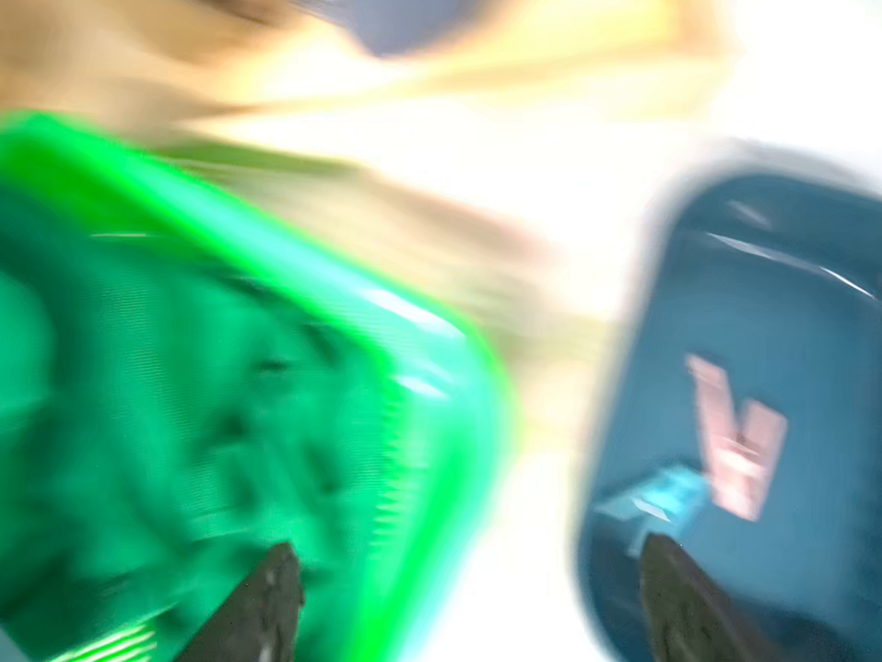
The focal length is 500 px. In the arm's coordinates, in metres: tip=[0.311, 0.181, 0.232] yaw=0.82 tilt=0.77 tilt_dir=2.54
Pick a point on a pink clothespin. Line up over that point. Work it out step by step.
Pink clothespin: pixel (742, 438)
Spot straight below the gripper: (513, 474)
Offset right in the picture ≈ 0.132 m
Offset up in the picture ≈ 0.021 m
Picture right, in the arm's axes = (cos(yaw), sin(yaw)) = (cos(0.82), sin(0.82)) = (0.682, 0.731)
Picture up, in the arm's axes = (-sin(yaw), cos(yaw)) = (-0.731, 0.682)
Move = offset right * picture right + offset up * picture up = 0.132 * (0.682, 0.731) + 0.021 * (-0.731, 0.682) = (0.075, 0.111) m
Target = tip + move = (0.311, 0.181) + (0.075, 0.111) = (0.386, 0.292) m
Distance to move = sqrt(0.075^2 + 0.111^2) = 0.134 m
Already lined up (within 0.02 m)? 0.134 >= 0.02, so no
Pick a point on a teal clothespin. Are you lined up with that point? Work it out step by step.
Teal clothespin: pixel (658, 496)
Spot straight below the gripper: (513, 474)
Offset right in the picture ≈ 0.082 m
Offset up in the picture ≈ -0.009 m
Picture right, in the arm's axes = (cos(yaw), sin(yaw)) = (cos(0.82), sin(0.82)) = (0.682, 0.731)
Picture up, in the arm's axes = (-sin(yaw), cos(yaw)) = (-0.731, 0.682)
Move = offset right * picture right + offset up * picture up = 0.082 * (0.682, 0.731) + (-0.009) * (-0.731, 0.682) = (0.063, 0.054) m
Target = tip + move = (0.311, 0.181) + (0.063, 0.054) = (0.374, 0.235) m
Distance to move = sqrt(0.063^2 + 0.054^2) = 0.083 m
Lined up (within 0.02 m)? 0.083 >= 0.02, so no
